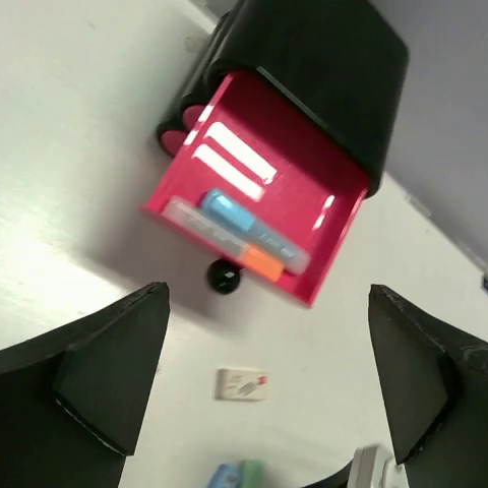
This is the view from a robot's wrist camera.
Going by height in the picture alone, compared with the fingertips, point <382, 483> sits lower.
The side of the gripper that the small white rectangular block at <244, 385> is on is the left.
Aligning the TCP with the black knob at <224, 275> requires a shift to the left.
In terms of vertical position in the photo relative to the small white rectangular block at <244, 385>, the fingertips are further up.
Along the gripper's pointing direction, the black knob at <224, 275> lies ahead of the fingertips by 10.8 cm.
